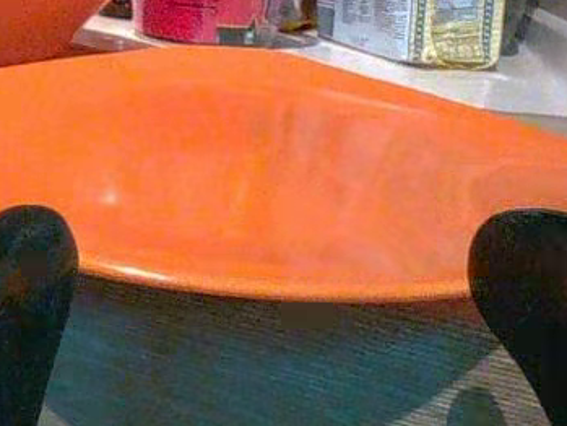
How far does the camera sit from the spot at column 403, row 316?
It's about 13.8 centimetres away.

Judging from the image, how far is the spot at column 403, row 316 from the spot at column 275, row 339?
Around 2.9 centimetres.

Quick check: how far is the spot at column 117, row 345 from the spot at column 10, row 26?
Best guess: 18.8 centimetres.

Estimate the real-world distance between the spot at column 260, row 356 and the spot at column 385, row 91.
It's about 16.1 centimetres.

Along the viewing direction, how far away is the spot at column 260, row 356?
15.1 centimetres.

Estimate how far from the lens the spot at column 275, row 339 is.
I'd say 14.7 centimetres.

